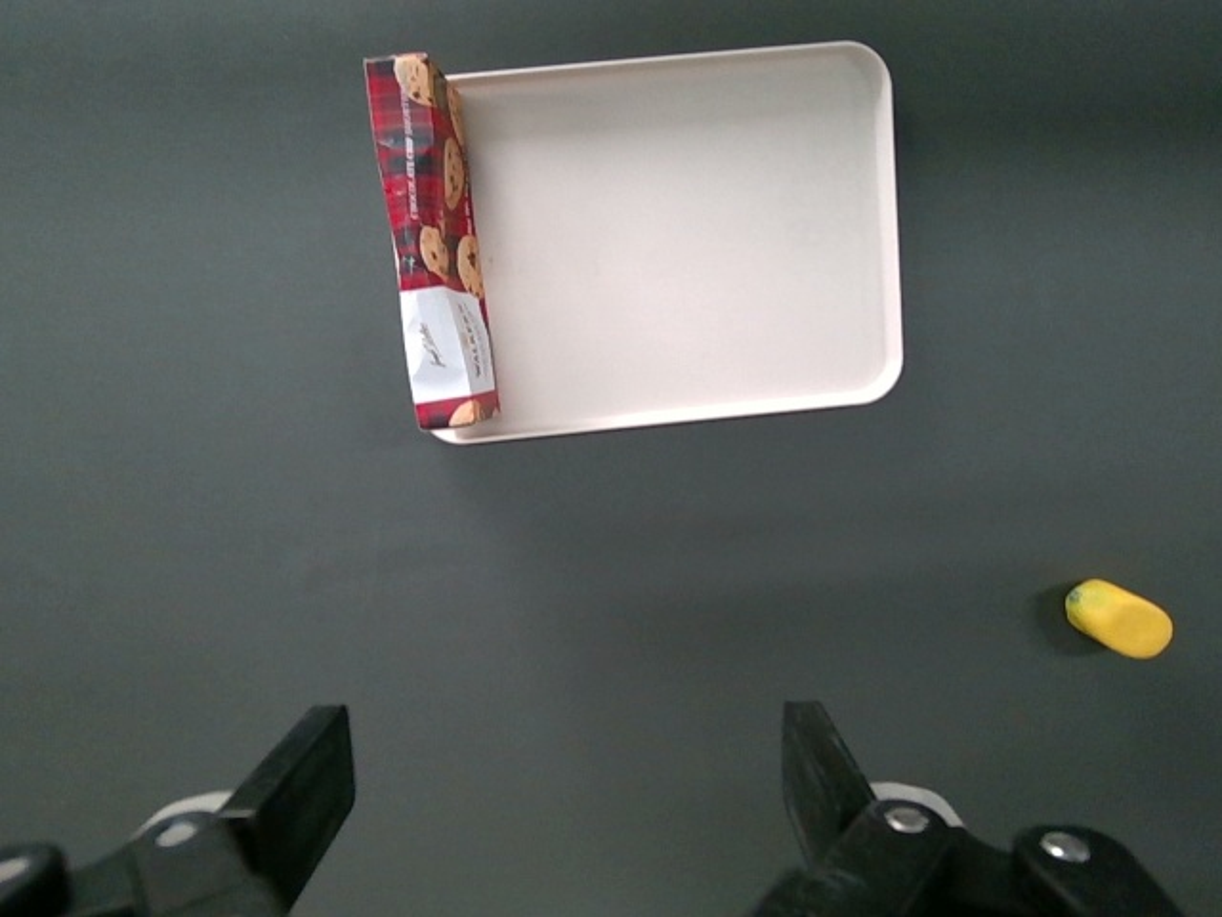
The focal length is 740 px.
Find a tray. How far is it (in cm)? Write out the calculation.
Position in the image: (684, 214)
Endpoints: (482, 257), (895, 221)
Apparent span = √((895 − 482)² + (257 − 221)²) = 415 px
Real span ≈ 31.0 cm
Depth = focal length × real span ÷ apparent span = 740 × 31.0 ÷ 415 = 55.3 cm
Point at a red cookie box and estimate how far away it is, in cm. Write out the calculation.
Position in the image: (413, 104)
Endpoints: (407, 54), (461, 424)
Apparent span = √((461 − 407)² + (424 − 54)²) = 374 px
Real span ≈ 22.5 cm
Depth = focal length × real span ÷ apparent span = 740 × 22.5 ÷ 374 = 44.5 cm
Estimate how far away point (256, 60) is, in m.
0.525
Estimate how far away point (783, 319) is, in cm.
56.4
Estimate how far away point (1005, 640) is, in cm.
60.7
